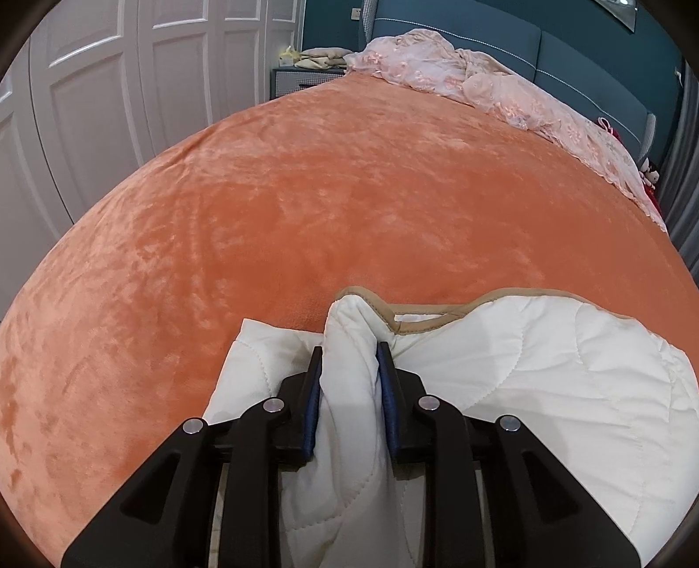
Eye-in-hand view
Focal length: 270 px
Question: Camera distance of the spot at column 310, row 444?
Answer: roughly 2.7 inches

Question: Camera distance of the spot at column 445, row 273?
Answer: roughly 7.0 inches

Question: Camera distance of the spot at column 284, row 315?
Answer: roughly 5.4 inches

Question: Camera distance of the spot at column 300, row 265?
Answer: roughly 6.4 inches

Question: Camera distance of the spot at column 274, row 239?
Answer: roughly 6.8 inches

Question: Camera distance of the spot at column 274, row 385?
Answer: roughly 4.0 inches

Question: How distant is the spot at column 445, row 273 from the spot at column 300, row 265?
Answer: roughly 3.9 inches

